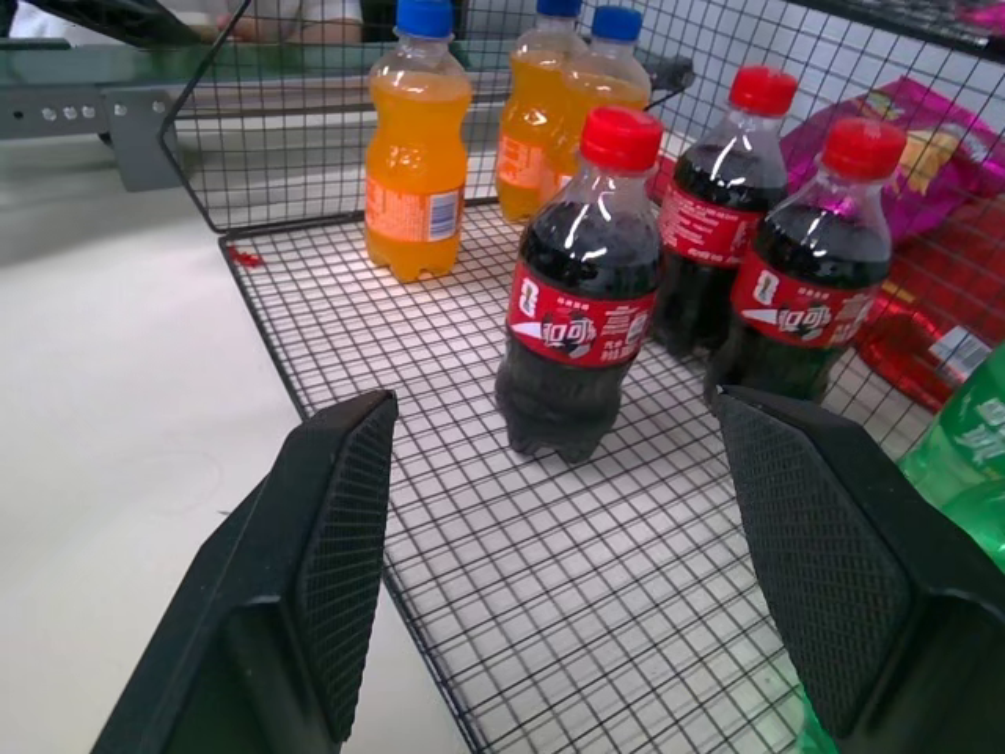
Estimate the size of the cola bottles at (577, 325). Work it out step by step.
Physical size ≈ 15.1 cm
Opposite edges: (554, 452), (618, 107)
Size in the image = √((618 - 554)² + (452 - 107)²) = 351 px
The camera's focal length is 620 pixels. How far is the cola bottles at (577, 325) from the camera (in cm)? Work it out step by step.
Depth = focal length · physical size / size in the image = 620 · 15.1 / 351 = 26.7 cm
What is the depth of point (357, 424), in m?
0.08
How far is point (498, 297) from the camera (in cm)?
40.8
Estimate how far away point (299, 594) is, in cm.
6.0
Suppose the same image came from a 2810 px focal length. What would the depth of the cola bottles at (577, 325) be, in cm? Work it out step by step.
Depth = focal length · physical size / size in the image = 2810 · 15.1 / 351 = 120.9 cm
